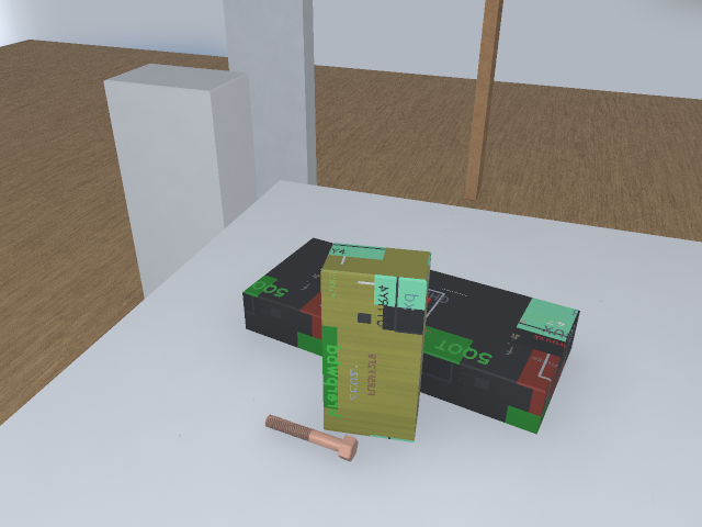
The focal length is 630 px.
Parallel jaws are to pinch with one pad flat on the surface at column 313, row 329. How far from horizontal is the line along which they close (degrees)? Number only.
0
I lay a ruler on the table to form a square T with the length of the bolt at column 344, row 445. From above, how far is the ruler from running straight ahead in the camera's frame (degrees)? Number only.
24
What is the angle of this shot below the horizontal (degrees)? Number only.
30
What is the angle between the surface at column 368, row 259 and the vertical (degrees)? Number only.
90
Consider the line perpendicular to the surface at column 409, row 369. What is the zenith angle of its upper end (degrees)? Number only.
90
